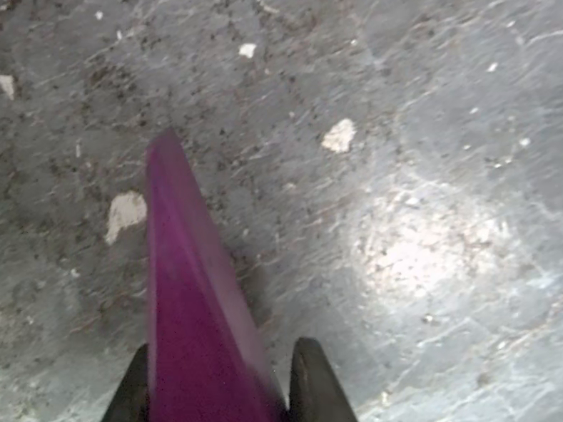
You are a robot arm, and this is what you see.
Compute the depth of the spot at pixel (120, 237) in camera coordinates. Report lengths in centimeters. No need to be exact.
11
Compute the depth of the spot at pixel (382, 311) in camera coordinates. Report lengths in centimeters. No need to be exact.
12
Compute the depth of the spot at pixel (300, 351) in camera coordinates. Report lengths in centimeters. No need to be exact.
10
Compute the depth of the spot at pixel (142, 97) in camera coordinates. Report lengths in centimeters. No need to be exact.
10
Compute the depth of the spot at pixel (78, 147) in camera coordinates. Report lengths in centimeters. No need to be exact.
10
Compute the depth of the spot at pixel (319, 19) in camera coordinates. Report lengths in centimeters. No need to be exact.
10
